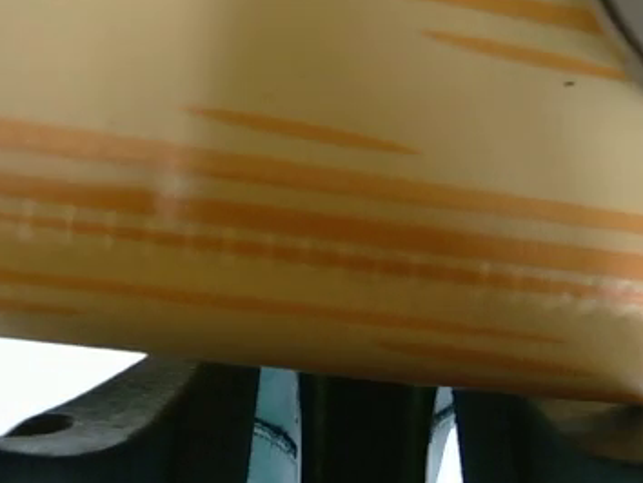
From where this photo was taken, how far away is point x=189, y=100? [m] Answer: 0.068 m.
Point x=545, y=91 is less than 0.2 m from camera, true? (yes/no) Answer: Yes.
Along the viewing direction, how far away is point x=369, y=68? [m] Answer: 0.068 m.
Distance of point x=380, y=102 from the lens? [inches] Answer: 2.7 in.
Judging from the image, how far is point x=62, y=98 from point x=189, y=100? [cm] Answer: 1.2 cm.
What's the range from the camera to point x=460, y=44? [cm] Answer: 6.8 cm.
